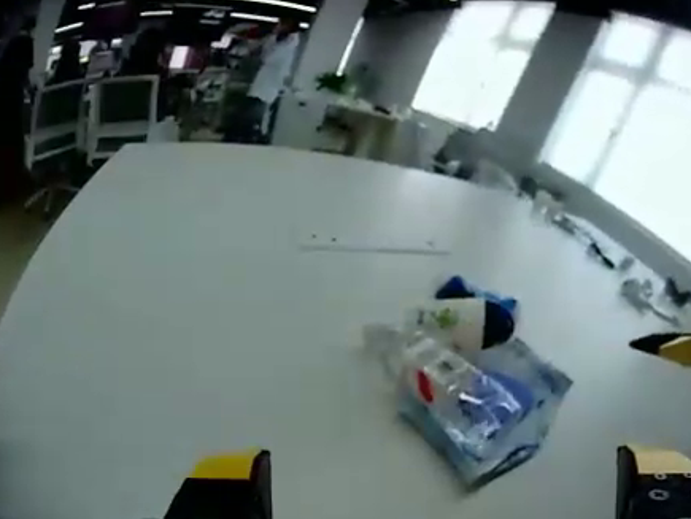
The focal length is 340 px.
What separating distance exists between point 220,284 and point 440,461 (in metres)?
0.309

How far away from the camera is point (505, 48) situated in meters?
2.856

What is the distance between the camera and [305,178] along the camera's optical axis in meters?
0.790

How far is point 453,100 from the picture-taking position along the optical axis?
3.535 meters

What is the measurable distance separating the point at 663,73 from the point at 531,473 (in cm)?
299.2

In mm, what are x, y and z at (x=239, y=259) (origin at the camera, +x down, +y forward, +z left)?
(-4, 442, 145)

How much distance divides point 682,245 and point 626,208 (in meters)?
0.519

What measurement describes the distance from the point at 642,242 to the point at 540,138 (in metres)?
1.303

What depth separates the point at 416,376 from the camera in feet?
0.891

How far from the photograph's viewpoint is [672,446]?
262 mm

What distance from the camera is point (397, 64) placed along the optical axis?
4510 mm

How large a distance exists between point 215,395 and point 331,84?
3576mm

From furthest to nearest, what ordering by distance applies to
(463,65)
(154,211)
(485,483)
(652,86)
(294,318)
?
(463,65) > (652,86) > (154,211) > (294,318) > (485,483)

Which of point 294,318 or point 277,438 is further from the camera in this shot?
point 294,318

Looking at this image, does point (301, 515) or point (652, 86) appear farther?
point (652, 86)

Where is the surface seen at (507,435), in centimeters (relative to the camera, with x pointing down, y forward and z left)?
(16.7, 26.1, -14.8)

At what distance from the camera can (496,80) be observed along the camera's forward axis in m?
2.985

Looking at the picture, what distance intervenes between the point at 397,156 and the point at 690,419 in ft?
10.496

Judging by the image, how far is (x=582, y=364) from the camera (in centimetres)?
40.4

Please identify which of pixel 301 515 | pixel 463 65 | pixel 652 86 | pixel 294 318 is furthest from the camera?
pixel 463 65

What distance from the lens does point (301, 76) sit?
473.5 centimetres

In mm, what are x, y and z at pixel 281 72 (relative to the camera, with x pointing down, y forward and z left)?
(-1436, 2296, 568)

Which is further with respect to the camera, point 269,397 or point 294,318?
point 294,318
